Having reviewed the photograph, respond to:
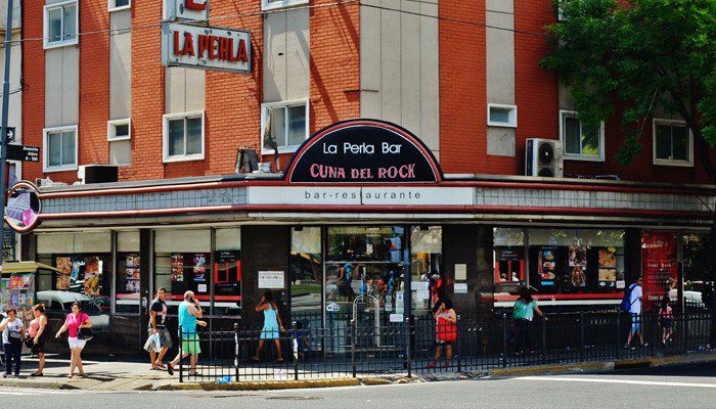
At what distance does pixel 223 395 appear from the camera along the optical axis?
19.6 meters

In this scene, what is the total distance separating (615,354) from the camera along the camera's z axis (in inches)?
978

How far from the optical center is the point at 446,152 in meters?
25.3

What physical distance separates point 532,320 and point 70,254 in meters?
12.6

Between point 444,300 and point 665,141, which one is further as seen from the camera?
point 665,141

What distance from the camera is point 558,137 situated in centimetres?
2691

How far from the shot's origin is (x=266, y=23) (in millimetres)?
25891

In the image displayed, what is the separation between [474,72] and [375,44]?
8.60ft

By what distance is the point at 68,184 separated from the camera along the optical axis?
28844mm

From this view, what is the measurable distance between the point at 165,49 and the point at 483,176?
761 centimetres

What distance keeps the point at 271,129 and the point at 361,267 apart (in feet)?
12.7

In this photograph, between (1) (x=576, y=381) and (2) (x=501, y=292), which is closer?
(1) (x=576, y=381)

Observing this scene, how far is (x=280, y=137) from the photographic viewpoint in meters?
25.8

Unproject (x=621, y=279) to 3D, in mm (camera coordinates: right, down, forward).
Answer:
(6854, 1956, 28172)

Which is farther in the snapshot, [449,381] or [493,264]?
[493,264]

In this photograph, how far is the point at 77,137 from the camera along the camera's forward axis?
95.8ft

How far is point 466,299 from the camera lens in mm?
25438

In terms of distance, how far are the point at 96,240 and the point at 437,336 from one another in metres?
10.5

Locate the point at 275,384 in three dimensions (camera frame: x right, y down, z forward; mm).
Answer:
(-1581, 3465, 20781)

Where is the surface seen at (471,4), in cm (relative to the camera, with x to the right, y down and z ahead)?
(268, -474, 2566)

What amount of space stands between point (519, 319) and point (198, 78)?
985 centimetres
